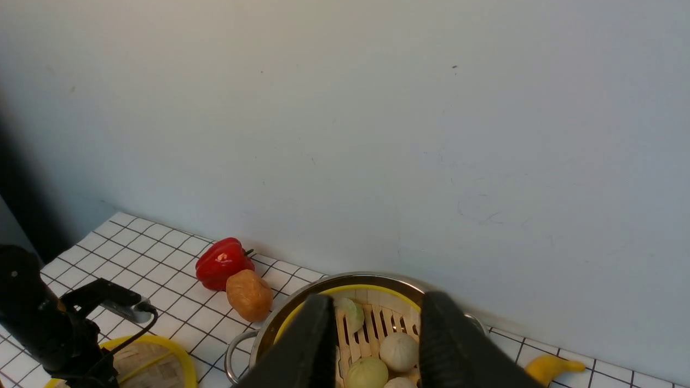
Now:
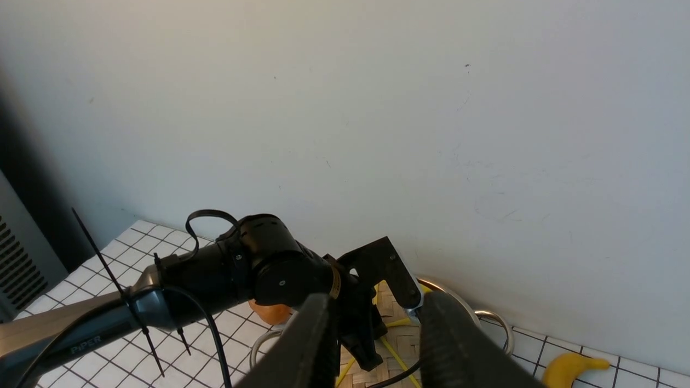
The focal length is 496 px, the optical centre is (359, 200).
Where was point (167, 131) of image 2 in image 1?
[150, 123]
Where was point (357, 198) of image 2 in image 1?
[341, 196]
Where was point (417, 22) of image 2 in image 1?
[404, 21]
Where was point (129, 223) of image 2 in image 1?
[108, 215]
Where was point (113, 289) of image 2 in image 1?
[89, 282]
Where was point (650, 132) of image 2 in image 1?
[630, 138]
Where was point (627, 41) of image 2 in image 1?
[611, 47]
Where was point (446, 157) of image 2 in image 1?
[430, 157]
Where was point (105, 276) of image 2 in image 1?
[81, 269]
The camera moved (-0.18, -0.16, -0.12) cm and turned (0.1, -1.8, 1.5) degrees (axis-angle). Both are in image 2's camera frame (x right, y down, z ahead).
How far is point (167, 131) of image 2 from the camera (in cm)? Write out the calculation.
In image 1: (150, 123)
Lens distortion: small
Corrected for the turn = (150, 123) rotated by (-0.1, 1.8, -1.5) degrees = (166, 130)
Disparity in x = 166 − 167 = -1 px, too small to triangulate
Depth by eye ≈ 85.2 cm
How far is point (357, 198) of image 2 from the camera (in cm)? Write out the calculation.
In image 1: (341, 196)
Lens distortion: small
Corrected for the turn = (341, 196) rotated by (-0.1, 1.8, -1.5) degrees = (357, 197)
Disparity in y = 197 − 198 = -1 px, too small to triangulate
Depth by eye ≈ 73.7 cm
